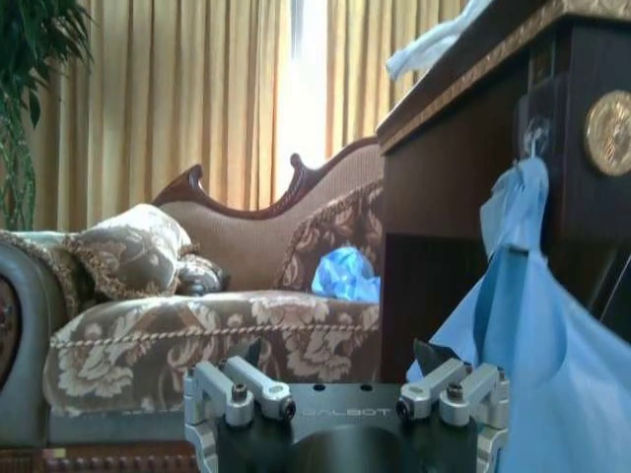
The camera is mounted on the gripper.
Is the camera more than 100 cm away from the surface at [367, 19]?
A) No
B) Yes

B) Yes

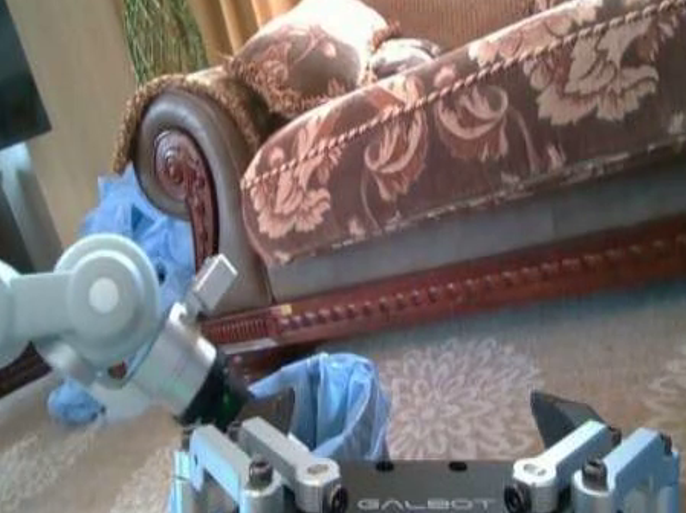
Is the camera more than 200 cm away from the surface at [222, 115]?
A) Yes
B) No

B) No

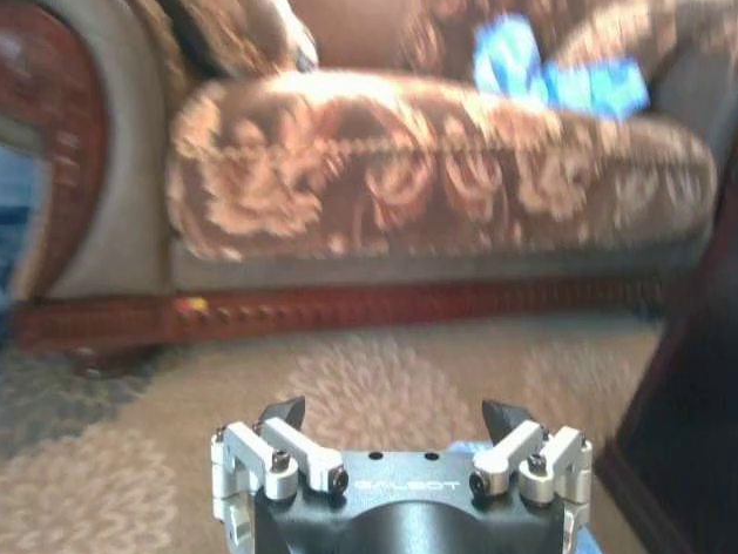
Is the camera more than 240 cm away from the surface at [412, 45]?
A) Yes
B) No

B) No

